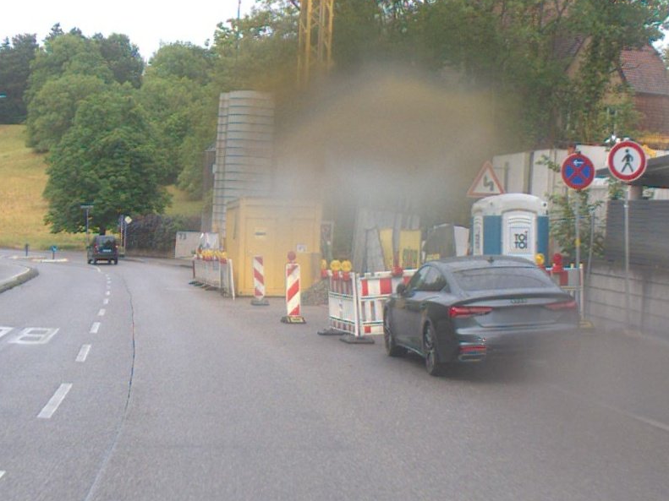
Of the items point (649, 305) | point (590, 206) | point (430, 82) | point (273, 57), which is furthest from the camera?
point (273, 57)

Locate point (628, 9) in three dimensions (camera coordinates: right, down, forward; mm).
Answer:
(12157, -9552, 57741)

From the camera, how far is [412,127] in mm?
55699

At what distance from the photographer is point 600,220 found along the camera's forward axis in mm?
26597

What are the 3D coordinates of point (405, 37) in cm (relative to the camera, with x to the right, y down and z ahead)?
(282, -812, 5491)

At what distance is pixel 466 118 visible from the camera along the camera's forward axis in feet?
189

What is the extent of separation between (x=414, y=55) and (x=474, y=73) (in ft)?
25.0

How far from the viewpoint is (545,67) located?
5786cm

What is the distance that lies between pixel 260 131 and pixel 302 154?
7.70ft

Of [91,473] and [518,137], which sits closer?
[91,473]

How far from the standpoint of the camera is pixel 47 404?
1285 centimetres

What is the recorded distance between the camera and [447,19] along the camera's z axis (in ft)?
179

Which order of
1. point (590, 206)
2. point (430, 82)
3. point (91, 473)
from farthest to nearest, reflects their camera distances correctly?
1. point (430, 82)
2. point (590, 206)
3. point (91, 473)

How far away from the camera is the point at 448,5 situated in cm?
5458

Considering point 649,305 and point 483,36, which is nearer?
point 649,305

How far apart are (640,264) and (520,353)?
1012cm

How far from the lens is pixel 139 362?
57.9ft

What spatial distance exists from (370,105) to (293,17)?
6879 mm

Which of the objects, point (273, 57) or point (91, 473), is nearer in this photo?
point (91, 473)

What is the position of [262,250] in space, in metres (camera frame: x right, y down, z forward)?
(-2.16, 0.00, 40.96)

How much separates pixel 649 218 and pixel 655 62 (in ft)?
164

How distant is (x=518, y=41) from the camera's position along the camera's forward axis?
6672 cm

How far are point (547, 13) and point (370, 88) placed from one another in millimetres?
7965
